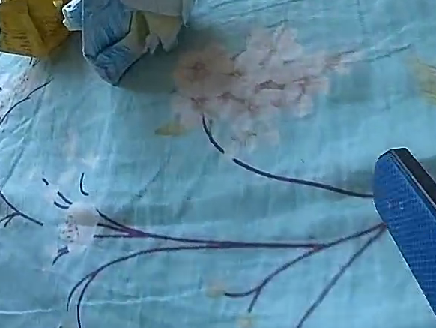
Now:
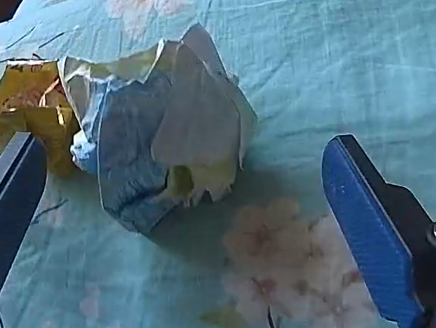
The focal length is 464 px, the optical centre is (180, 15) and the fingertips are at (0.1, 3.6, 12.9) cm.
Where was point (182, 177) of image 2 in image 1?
[141, 24]
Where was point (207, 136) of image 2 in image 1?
out of view
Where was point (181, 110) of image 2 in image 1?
out of view
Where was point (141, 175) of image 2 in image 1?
[113, 18]
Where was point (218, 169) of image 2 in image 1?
[166, 19]
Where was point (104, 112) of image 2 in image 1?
out of view
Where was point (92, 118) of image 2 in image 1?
out of view
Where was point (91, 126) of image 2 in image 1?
out of view
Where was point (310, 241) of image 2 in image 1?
[232, 66]
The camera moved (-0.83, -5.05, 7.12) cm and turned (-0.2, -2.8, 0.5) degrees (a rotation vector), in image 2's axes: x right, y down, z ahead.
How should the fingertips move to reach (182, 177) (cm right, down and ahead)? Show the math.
Match in image 1: (141, 24)
Lens distortion: small
With the camera's turn undone = (141, 24) rotated by (0.2, 2.8, -0.5) degrees = (164, 23)
Shift in y = 23 - 177 = -154 px
Pixels from centre = 23 - 15 = 8 px
Depth = (focal length * move down - pixels from centre * move ahead) / shift = (464 * (-5.05) - 8 * 7.12) / (-154) = (-2343.2 - 56.96) / (-154) = -2400.16 / (-154) = 15.6 cm
Right of the camera: about 0.1 cm
Down from the camera: about 5.7 cm
Offset = (right, down, depth) - fingertips = (0.1, 5.7, 15.6) - (0.1, 3.6, 12.9) = (0.0, 2.1, 2.7) cm
Between the fingers? no
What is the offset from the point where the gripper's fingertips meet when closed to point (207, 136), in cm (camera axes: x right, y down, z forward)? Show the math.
Match in image 1: out of view, so can't triangulate
Estimated depth: about 15.1 cm
Right of the camera = (x - centre x) * depth / focal length = (207 - 180) * 15.1 / 464 = 0.9 cm
Down from the camera = (y - centre y) * depth / focal length = (136 - 15) * 15.1 / 464 = 3.9 cm
Offset = (right, down, depth) - fingertips = (0.9, 3.9, 15.1) - (0.1, 3.6, 12.9) = (0.8, 0.3, 2.2) cm
Between the fingers? no
